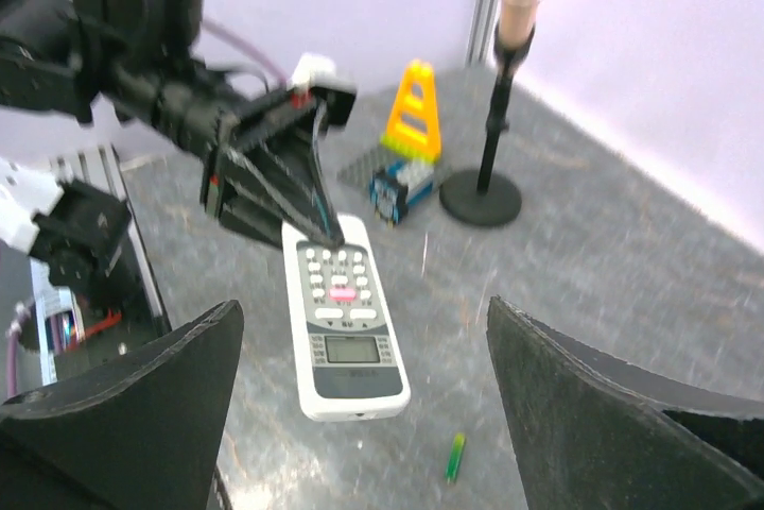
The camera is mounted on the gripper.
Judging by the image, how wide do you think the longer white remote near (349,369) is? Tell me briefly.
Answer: 5.3 centimeters
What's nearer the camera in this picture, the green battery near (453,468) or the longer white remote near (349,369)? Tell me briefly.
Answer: the longer white remote
